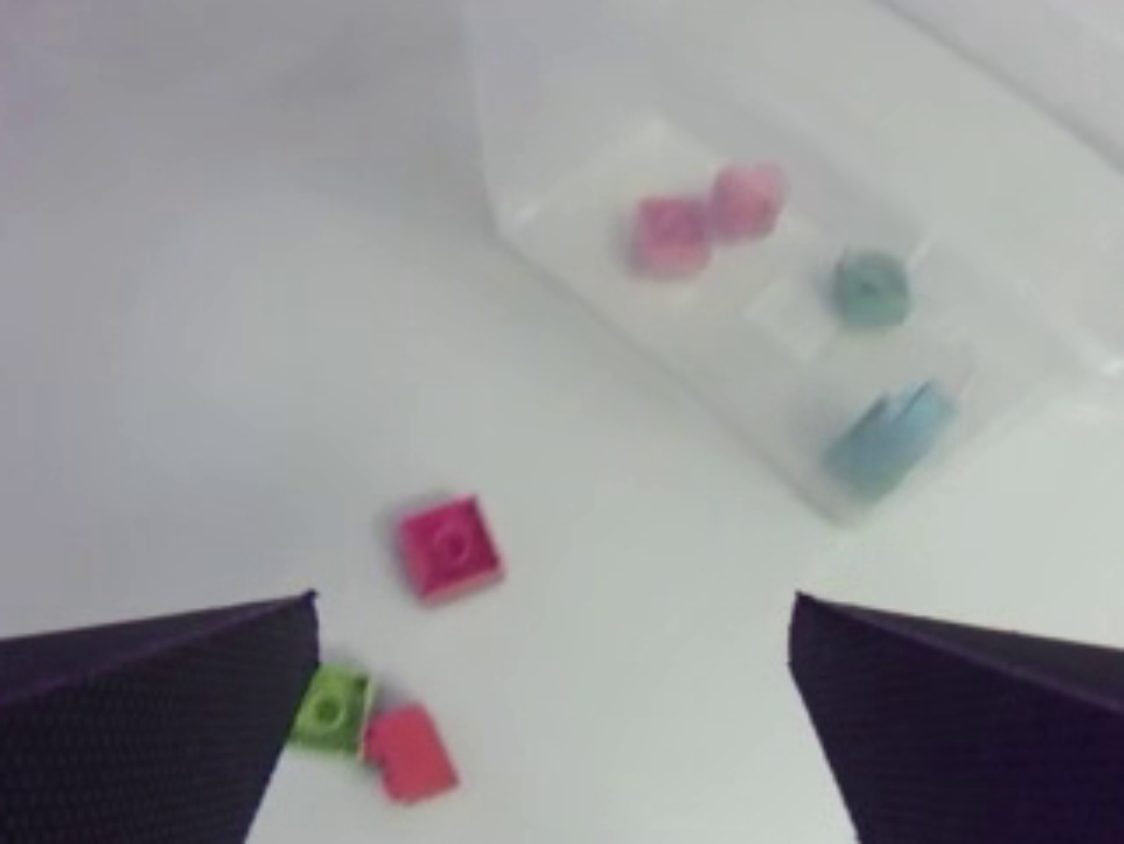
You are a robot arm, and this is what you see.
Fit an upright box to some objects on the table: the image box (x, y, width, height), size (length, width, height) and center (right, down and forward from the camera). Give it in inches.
1. red cube: [399, 497, 105, 109]; [1.4, 1.3, 0.9]; [-1.7, 2.1, 11.8] in

